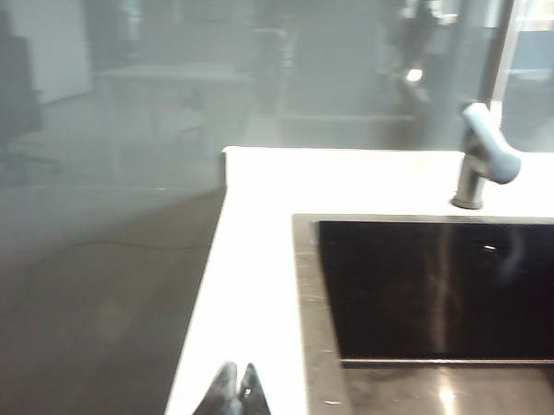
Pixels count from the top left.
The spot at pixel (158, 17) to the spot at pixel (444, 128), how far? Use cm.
~42.7 centimeters.
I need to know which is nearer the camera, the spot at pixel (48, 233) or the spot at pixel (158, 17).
The spot at pixel (158, 17).
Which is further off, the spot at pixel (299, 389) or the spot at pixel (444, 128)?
The spot at pixel (444, 128).
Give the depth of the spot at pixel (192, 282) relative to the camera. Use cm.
~69.3 centimeters.
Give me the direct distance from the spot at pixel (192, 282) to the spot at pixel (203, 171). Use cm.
~19.3 centimeters.
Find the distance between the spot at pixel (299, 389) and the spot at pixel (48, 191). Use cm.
~53.7 centimeters.
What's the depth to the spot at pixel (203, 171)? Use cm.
~62.6 centimeters.
